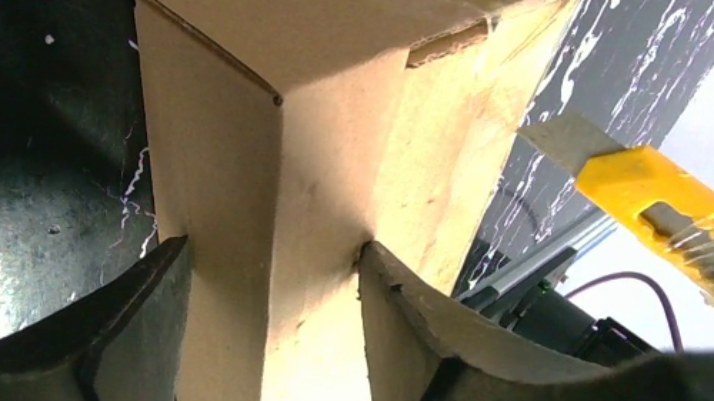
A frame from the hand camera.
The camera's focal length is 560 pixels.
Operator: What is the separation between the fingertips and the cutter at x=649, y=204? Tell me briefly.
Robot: Looks like 3.8 inches.
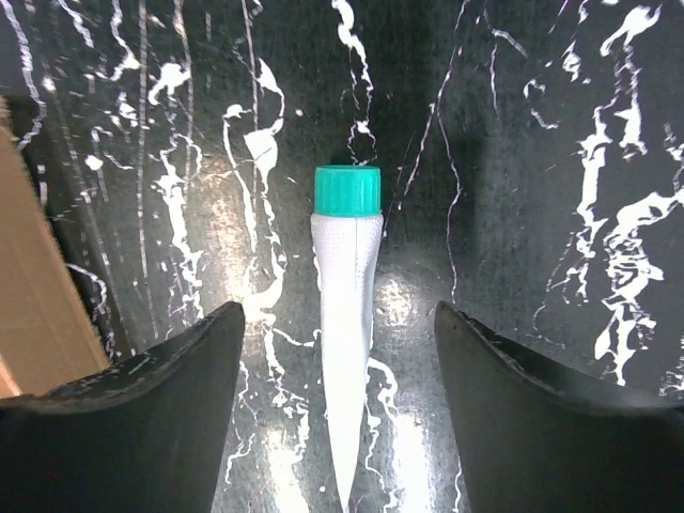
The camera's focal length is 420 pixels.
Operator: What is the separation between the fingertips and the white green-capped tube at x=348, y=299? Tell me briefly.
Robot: Looks like 1.2 inches.
